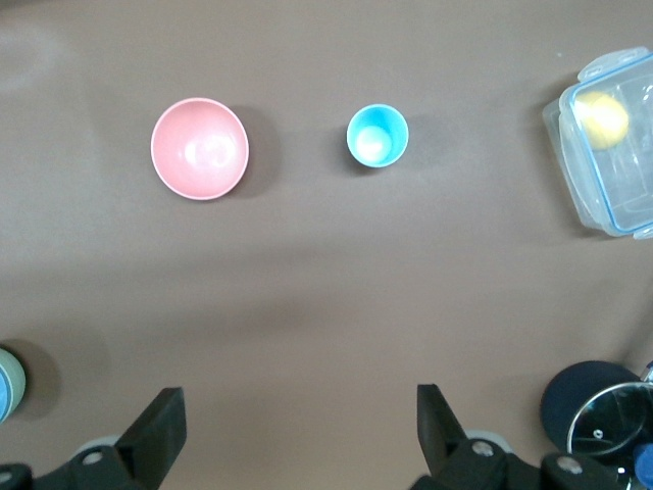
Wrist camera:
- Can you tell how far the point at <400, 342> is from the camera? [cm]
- 60.3 centimetres.
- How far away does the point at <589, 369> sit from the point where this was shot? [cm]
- 57.3 centimetres.
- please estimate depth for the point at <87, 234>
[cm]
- 61.0 centimetres.
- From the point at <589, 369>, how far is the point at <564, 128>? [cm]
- 34.8 centimetres.
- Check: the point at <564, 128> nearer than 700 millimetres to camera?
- Yep.
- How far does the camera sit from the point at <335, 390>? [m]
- 0.618 metres.
